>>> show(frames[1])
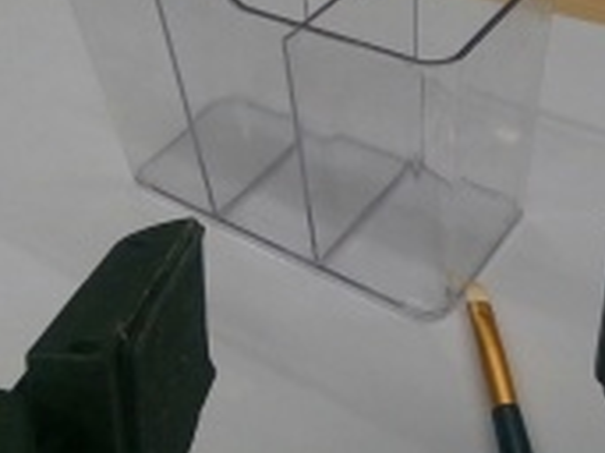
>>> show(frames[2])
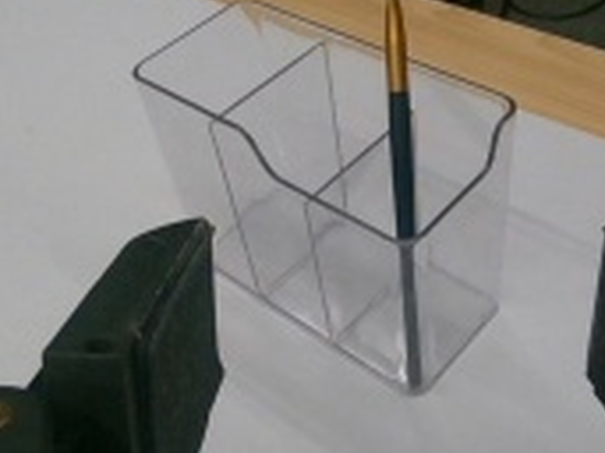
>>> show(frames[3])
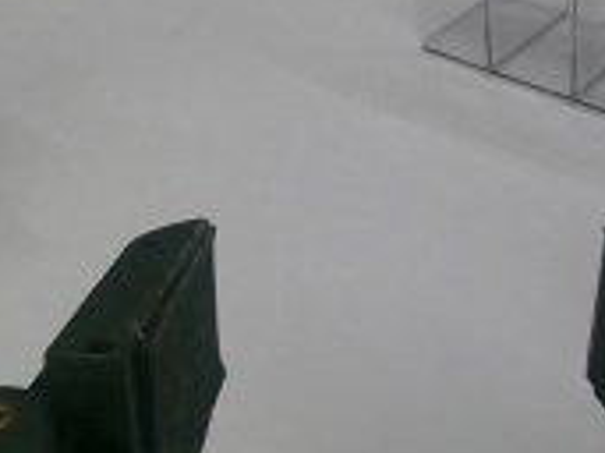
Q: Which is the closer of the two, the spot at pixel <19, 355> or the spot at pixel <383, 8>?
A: the spot at pixel <19, 355>
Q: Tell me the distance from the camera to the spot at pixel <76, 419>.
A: 7.4cm
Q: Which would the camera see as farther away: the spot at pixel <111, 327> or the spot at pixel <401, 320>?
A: the spot at pixel <401, 320>
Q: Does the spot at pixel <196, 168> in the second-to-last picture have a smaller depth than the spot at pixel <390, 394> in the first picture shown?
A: no
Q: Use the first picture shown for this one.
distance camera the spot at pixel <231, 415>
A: 20.6cm
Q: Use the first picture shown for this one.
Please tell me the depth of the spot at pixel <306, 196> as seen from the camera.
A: 21.6cm
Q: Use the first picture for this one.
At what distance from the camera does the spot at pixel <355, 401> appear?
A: 20.5cm
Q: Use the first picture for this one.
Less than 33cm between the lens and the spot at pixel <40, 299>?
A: yes
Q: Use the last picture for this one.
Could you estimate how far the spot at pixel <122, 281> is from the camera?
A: 8.8cm
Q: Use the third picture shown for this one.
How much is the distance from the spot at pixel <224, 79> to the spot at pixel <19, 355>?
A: 16.9cm
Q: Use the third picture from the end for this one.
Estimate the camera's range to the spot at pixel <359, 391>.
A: 20.7cm
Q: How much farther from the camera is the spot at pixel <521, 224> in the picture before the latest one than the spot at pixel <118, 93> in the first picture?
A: 9.6cm
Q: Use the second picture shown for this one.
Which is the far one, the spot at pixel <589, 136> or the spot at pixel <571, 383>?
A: the spot at pixel <589, 136>
